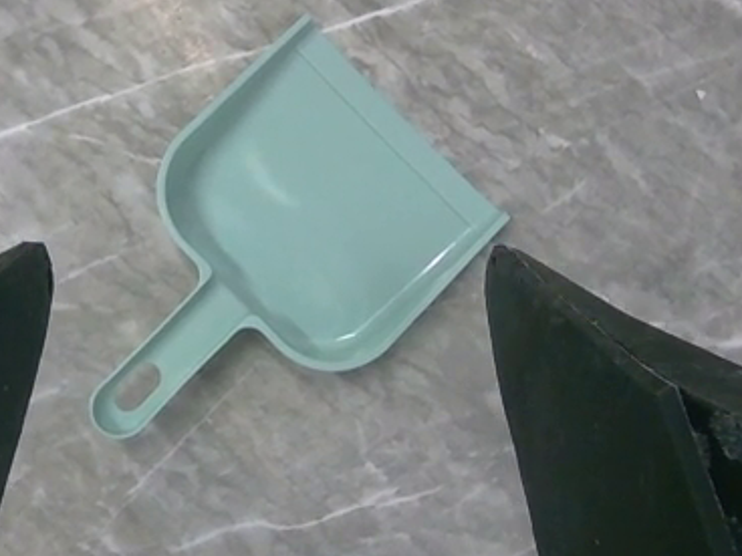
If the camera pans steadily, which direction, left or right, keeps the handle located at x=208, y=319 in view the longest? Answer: Left.
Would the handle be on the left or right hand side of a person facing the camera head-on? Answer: Right.
